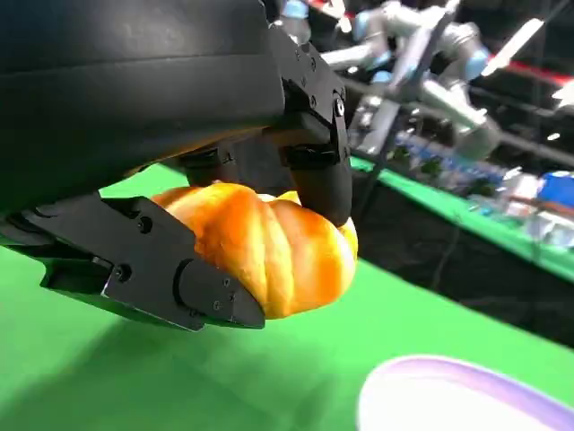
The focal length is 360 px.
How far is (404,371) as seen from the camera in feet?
0.661

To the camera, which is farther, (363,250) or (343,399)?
(363,250)

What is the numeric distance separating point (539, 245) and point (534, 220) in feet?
0.196

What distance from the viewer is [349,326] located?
28.1cm

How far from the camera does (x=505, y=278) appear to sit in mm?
813

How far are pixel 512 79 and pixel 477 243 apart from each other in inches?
222.31

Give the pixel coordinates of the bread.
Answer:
[270, 256]

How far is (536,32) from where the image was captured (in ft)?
15.144

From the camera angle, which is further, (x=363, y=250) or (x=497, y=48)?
(x=497, y=48)

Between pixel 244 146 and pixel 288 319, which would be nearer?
pixel 288 319

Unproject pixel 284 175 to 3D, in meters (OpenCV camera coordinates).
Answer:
(-0.019, -0.112, 0.959)

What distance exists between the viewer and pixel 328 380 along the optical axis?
0.205m

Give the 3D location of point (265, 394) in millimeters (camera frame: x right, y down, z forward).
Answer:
(-13, 89, 176)

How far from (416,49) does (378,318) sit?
1631mm

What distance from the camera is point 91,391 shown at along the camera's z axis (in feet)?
0.469

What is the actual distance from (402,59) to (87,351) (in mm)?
1764

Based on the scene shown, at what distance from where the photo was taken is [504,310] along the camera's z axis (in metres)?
0.819

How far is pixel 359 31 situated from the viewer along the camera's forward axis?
65.67 inches
